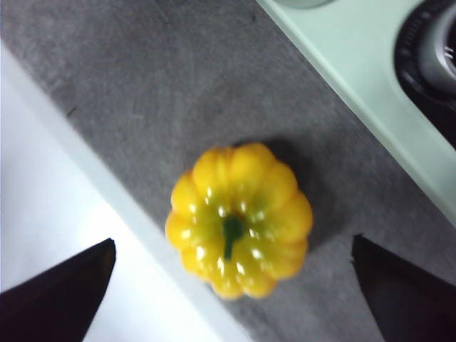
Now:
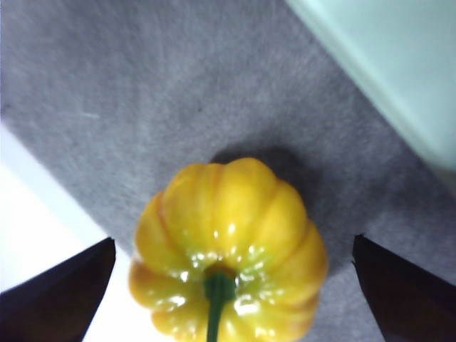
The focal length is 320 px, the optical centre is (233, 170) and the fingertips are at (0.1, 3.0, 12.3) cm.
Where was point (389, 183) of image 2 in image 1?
[363, 168]
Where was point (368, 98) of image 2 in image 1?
[344, 102]
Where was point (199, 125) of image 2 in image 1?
[218, 123]
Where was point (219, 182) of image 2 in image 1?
[233, 156]
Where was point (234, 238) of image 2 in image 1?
[244, 195]
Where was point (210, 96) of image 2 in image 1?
[228, 101]
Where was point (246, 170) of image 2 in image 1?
[252, 149]
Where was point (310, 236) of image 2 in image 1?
[299, 197]
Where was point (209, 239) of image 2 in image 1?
[226, 195]
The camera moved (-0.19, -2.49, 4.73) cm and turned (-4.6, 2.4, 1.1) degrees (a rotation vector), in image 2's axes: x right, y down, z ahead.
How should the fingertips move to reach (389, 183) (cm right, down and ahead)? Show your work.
In image 1: (363, 168)
Lens distortion: small
With the camera's turn undone = (363, 168) rotated by (4.6, -2.4, -1.1) degrees = (348, 140)
Disparity in y = 140 − 183 = -43 px
Pixels from centre = 140 − 170 = -30 px
Depth = (focal length × move down − pixels from centre × move ahead) ÷ disparity = (320 × (-2.49) − (-30) × 4.73) ÷ (-43) = (-796.8 − (-141.9)) ÷ (-43) = -654.9 ÷ (-43) = 15.2 cm
Right of the camera = (x − centre x) × depth ÷ focal length = (389 − 233) × 15.2 ÷ 320 = 7.4 cm
Down from the camera = (y − centre y) × depth ÷ focal length = (183 − 170) × 15.2 ÷ 320 = 0.6 cm
Offset = (right, down, depth) − fingertips = (7.4, 0.6, 15.2) − (0.1, 3.0, 12.3) = (7.3, -2.4, 2.9) cm
Would the fingertips close on that exact spot? no
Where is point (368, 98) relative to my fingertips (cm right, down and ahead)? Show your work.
In image 1: (344, 102)
Lens distortion: small
With the camera's turn undone = (344, 102) rotated by (4.6, -2.4, -1.1) degrees = (330, 74)
Disparity in x = 330 − 368 = -38 px
Pixels from centre = 330 − 233 = 97 px
Depth = (focal length × move right − pixels from centre × move ahead) ÷ disparity = (320 × (-0.19) − 97 × 4.73) ÷ (-38) = (-60.8 − 458.81) ÷ (-38) = -519.61 ÷ (-38) = 13.7 cm
Right of the camera = (x − centre x) × depth ÷ focal length = (368 − 233) × 13.7 ÷ 320 = 5.8 cm
Down from the camera = (y − centre y) × depth ÷ focal length = (98 − 170) × 13.7 ÷ 320 = -3.1 cm
Offset = (right, down, depth) − fingertips = (5.8, -3.1, 13.7) − (0.1, 3.0, 12.3) = (5.7, -6.1, 1.4) cm
Would the fingertips close on that exact spot? no
